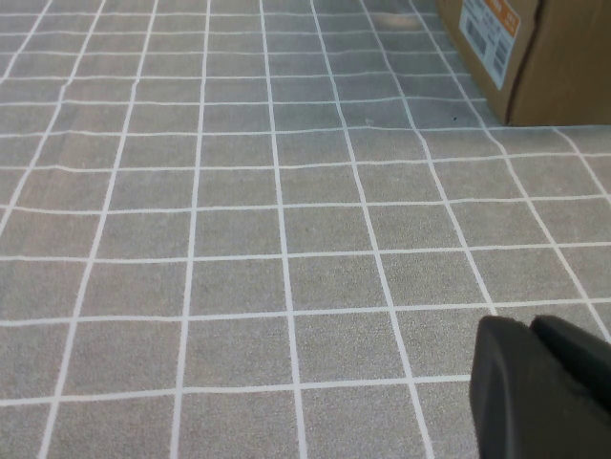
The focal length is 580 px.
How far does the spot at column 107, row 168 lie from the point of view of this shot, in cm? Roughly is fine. The depth of the spot at column 107, row 168 is 35 cm.
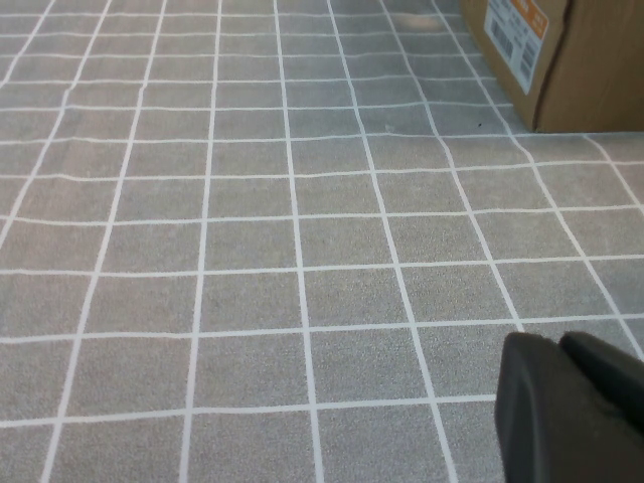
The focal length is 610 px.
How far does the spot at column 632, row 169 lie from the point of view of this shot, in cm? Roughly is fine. The depth of the spot at column 632, row 169 is 37 cm.
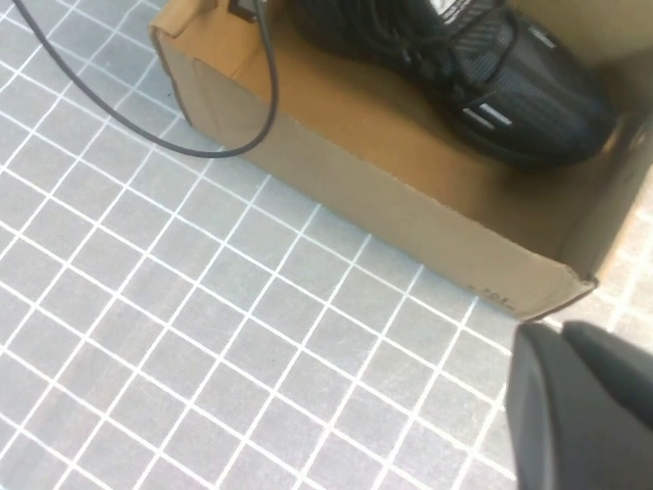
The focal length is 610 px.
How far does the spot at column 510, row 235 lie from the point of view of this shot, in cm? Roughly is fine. The depth of the spot at column 510, row 235 is 49 cm.
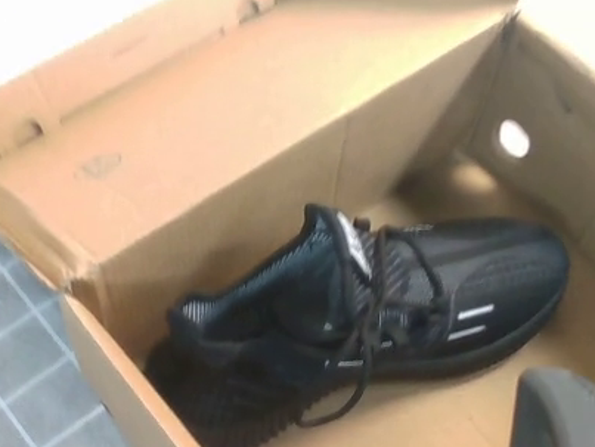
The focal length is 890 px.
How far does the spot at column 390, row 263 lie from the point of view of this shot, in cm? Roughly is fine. The depth of the spot at column 390, row 263 is 51 cm.
